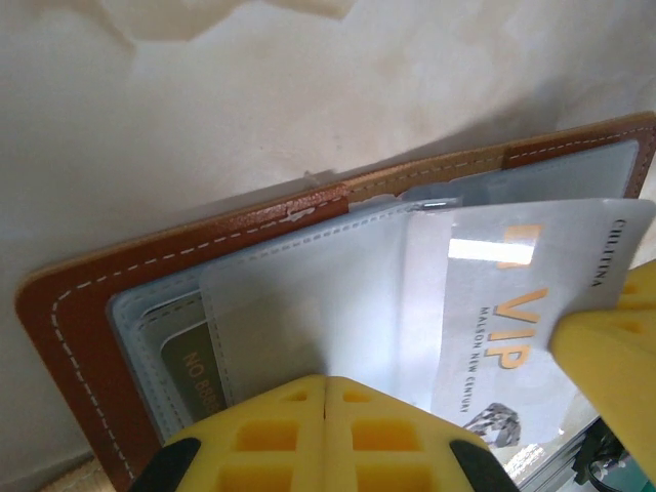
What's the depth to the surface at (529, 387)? About 11.6cm.
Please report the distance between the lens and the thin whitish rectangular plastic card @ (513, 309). About 9.9cm.
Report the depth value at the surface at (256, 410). About 7.3cm.
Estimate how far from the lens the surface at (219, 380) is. About 7.8cm.
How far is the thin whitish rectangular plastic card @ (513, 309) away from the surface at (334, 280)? About 4.9cm.
